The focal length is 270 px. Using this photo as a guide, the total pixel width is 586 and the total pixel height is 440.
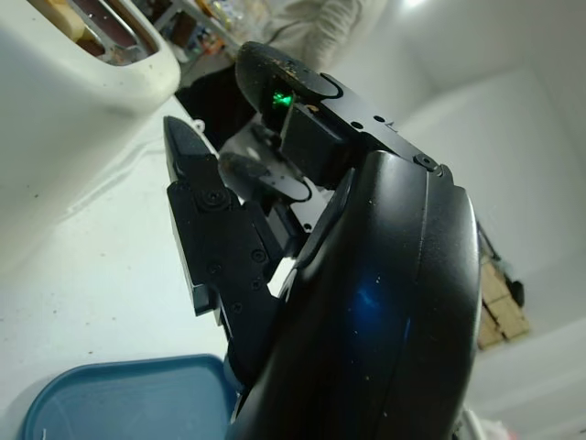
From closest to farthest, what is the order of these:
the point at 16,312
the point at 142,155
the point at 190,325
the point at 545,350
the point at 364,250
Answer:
the point at 364,250, the point at 16,312, the point at 190,325, the point at 142,155, the point at 545,350

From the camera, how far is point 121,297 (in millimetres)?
234

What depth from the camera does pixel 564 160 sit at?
103.96 inches

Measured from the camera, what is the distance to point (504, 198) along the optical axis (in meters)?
2.883

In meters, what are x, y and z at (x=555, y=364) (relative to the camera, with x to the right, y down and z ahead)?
(2.751, 1.507, 2.667)

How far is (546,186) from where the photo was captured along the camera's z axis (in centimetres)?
273.3

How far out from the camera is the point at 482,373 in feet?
9.581

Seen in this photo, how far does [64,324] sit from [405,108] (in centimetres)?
360.5

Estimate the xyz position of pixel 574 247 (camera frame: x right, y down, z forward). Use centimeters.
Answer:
(293.6, 32.2, 268.5)

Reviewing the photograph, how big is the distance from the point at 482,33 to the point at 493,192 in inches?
64.06

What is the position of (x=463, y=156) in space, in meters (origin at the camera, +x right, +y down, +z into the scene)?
(1.965, -0.639, 2.980)

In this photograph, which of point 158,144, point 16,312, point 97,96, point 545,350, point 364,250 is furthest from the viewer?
point 545,350

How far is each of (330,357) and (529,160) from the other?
3733 millimetres

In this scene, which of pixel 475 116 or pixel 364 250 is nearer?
pixel 364 250

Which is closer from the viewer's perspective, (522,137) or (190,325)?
(190,325)

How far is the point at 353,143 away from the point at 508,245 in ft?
12.253

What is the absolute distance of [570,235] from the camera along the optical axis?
2.691 m

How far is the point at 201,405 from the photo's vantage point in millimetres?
235

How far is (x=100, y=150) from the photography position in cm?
11.9

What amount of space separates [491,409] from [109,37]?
13.866 ft

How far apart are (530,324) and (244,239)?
3.925 metres

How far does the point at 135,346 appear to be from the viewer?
0.724 feet

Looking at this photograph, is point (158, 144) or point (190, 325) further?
point (158, 144)
